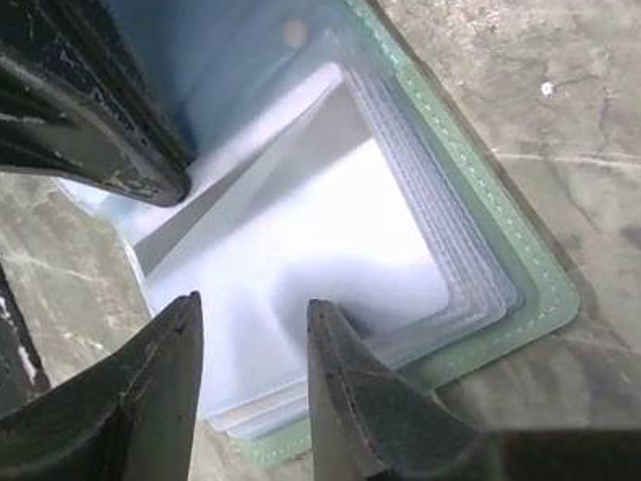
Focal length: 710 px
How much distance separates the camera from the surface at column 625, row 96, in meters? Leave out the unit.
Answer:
0.122
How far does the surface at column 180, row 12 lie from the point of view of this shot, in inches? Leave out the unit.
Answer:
6.4
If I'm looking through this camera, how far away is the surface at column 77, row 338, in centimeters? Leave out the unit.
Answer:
23.9
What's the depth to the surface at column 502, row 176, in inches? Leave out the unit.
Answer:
5.4
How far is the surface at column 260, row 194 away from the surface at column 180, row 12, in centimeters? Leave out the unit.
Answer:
4.8
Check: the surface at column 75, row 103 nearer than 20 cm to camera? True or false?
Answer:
true
